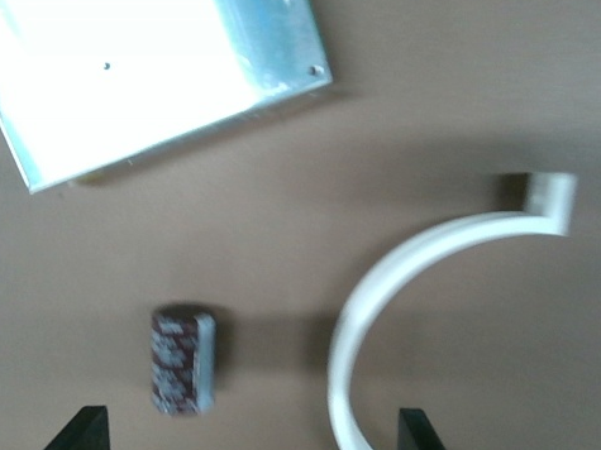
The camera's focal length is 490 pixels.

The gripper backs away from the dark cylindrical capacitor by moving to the right.
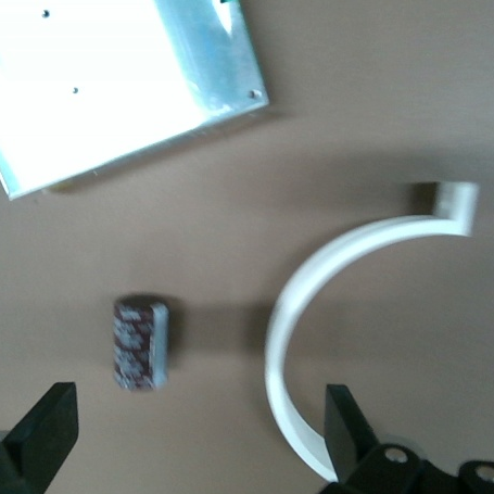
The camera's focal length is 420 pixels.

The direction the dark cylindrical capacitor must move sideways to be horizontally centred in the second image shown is right.
